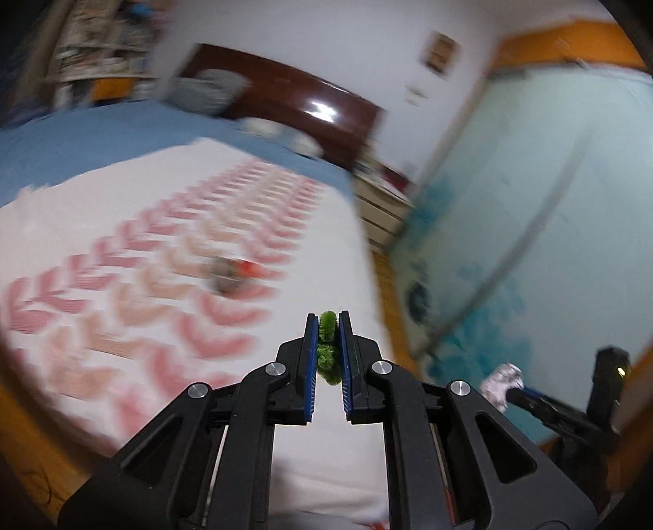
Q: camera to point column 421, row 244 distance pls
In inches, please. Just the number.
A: 66.6
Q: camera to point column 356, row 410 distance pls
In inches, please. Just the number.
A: 2.5
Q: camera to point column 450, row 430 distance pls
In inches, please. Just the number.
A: 2.1
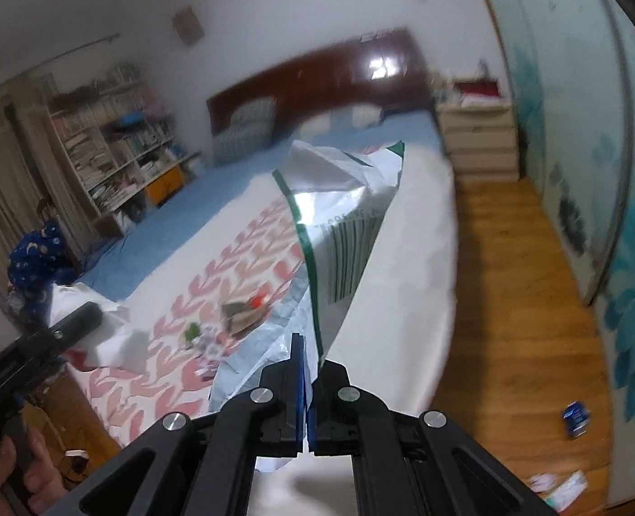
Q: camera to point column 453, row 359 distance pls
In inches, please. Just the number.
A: 29.6
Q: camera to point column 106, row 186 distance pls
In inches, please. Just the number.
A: 68.1
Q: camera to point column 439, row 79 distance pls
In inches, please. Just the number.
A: 56.7
